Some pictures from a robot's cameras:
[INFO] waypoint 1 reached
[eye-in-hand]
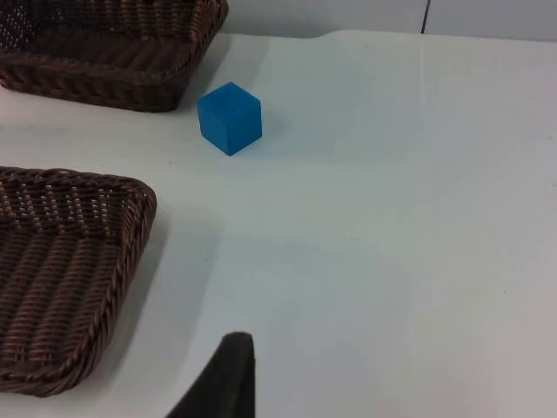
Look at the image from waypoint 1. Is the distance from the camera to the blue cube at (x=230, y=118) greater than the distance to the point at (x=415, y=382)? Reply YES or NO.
YES
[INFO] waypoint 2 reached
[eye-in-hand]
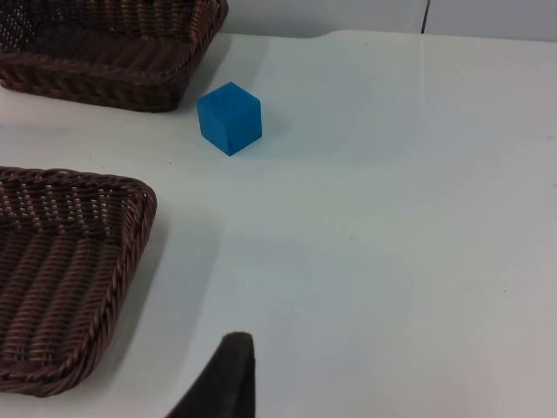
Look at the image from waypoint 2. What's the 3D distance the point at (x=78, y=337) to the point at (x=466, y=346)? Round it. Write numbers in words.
thirty centimetres
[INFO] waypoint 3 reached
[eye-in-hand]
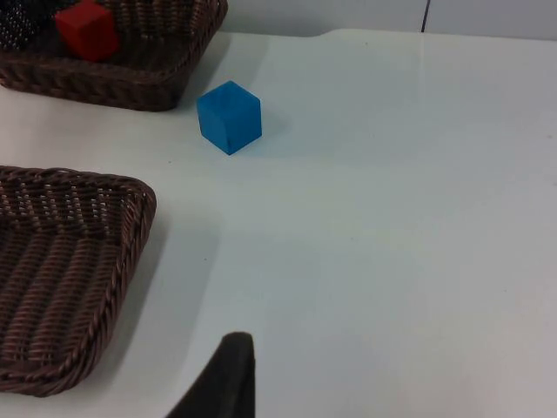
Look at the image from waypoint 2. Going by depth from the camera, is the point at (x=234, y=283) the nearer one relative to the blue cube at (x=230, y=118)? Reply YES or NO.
YES
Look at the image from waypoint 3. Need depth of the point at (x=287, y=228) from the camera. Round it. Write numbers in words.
fifty centimetres
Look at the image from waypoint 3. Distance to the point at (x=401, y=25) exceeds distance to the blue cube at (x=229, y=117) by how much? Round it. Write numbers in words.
eighteen centimetres
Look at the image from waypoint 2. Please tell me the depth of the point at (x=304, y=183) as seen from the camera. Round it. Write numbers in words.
fifty-four centimetres
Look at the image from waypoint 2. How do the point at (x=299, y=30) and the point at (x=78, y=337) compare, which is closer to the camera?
the point at (x=78, y=337)
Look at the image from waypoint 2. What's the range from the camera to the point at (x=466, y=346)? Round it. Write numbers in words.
forty-two centimetres
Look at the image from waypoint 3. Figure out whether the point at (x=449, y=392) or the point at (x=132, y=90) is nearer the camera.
the point at (x=449, y=392)
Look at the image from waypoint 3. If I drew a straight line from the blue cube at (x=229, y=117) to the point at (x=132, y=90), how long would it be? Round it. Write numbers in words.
thirteen centimetres
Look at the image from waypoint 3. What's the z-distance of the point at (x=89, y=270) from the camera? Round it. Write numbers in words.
forty-six centimetres
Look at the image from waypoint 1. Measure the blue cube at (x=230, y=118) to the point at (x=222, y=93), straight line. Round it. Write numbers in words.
four centimetres
